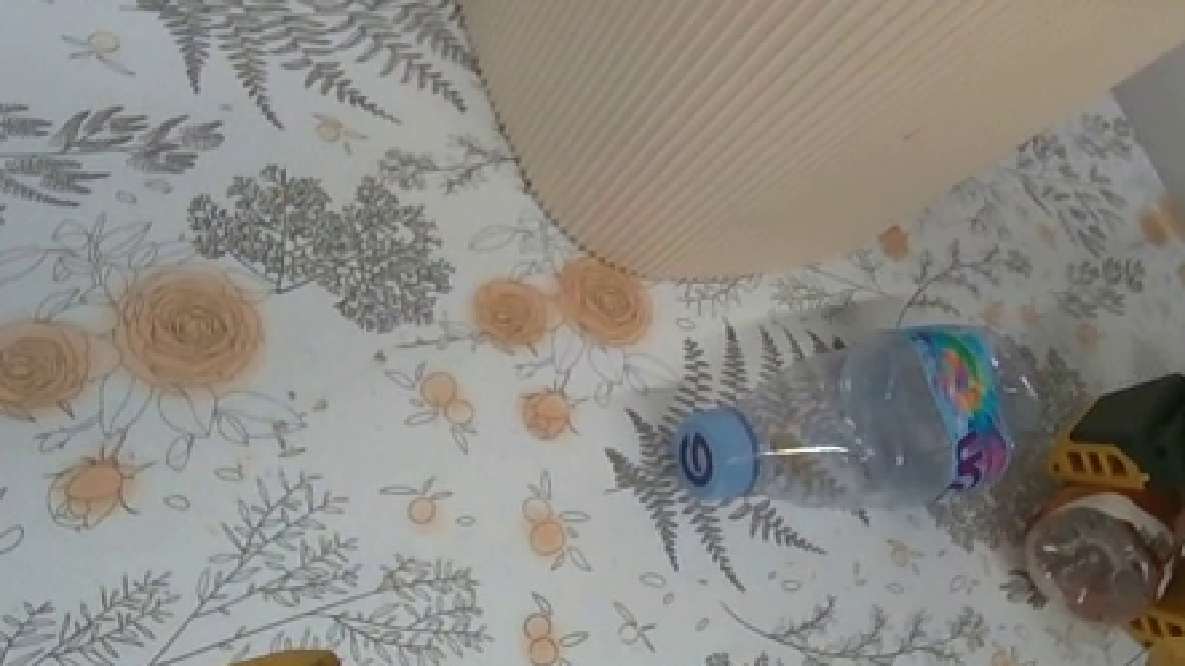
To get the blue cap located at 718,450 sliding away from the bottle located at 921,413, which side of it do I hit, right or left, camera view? Right.
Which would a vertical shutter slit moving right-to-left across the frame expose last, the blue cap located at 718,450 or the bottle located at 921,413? The blue cap.
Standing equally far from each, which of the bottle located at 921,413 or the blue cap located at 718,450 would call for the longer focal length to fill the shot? The blue cap.
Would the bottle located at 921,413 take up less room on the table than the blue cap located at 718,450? No.
